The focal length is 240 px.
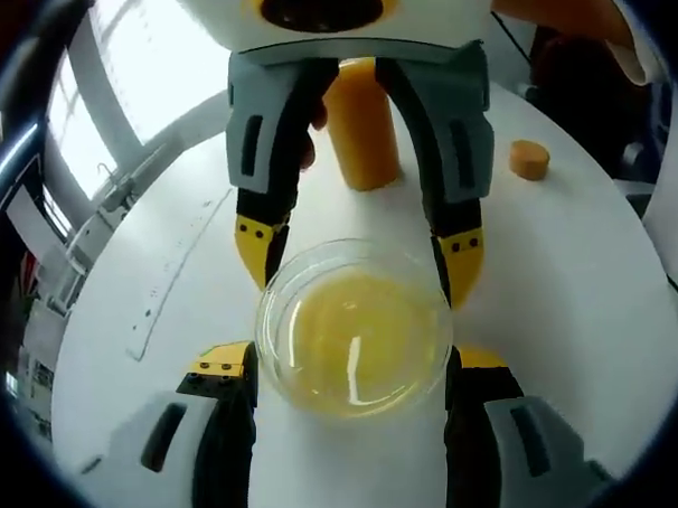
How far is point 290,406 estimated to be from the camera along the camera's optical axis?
4.91 inches

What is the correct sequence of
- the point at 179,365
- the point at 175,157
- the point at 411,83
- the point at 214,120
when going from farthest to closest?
the point at 175,157 > the point at 214,120 > the point at 179,365 > the point at 411,83

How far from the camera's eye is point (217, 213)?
0.30 metres

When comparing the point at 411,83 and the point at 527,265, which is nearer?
the point at 411,83

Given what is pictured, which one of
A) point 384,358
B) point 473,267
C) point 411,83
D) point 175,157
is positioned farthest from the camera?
point 175,157

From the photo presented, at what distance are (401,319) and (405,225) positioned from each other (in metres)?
0.09

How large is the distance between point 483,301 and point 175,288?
305 mm

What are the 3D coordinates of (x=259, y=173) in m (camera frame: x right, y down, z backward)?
(-0.034, -0.034, -0.093)

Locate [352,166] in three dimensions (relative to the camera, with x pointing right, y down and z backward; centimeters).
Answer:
(1.3, -8.5, -21.8)

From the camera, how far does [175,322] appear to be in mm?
196

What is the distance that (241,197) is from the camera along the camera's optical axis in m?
0.10

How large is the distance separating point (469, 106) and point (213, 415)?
0.421ft

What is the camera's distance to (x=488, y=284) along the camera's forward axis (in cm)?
13.8

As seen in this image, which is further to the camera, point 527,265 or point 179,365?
point 179,365

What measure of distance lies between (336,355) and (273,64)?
0.14 m

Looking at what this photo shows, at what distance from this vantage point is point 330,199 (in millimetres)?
244

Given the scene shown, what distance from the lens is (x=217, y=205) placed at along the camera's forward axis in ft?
1.05

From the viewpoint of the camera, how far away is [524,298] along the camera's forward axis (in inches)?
4.78

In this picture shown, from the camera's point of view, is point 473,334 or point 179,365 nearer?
point 473,334

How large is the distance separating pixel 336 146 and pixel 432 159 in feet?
0.49

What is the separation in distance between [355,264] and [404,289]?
0.04 metres

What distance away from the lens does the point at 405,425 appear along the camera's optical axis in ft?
0.33

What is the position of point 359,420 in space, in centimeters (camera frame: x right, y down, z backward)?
(1.1, 9.5, -11.0)
